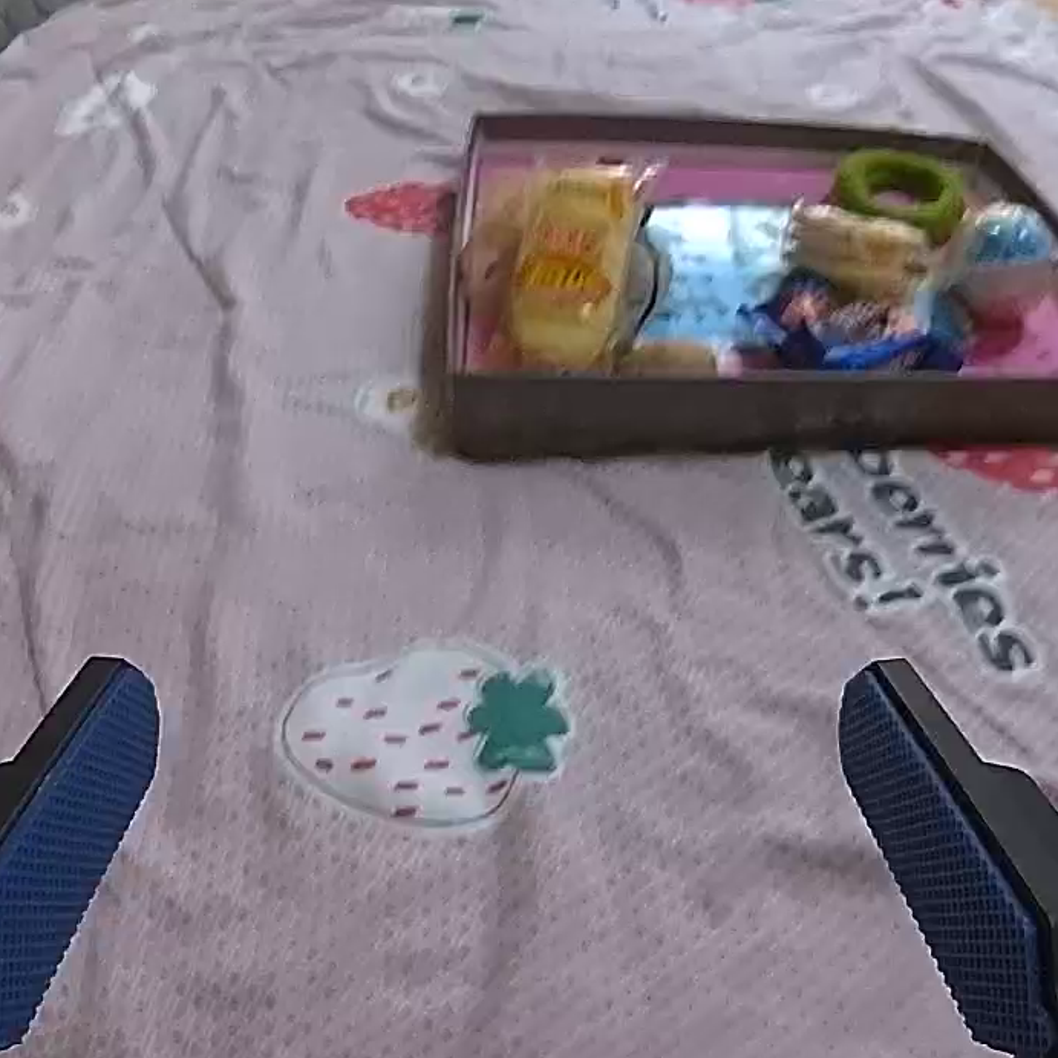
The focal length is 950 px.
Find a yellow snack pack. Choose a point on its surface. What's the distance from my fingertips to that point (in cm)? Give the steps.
Where the fingertips would meet: pixel (506, 656), depth ≈ 13.1 cm
Yellow snack pack: pixel (585, 213), depth ≈ 35.6 cm
Forward = object depth − fingertip depth = 35.6 − 13.1 = 22.5 cm
Right of the fingertips ≈ 3.0 cm
Down from the fingertips ≈ -11.0 cm
Straight-line distance = √(forward² + right² + down²) = √(22.5² + 3.0² + (-11.0)²) = 25.2 cm
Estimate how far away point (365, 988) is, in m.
0.184
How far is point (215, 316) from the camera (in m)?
0.401
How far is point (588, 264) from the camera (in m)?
0.350
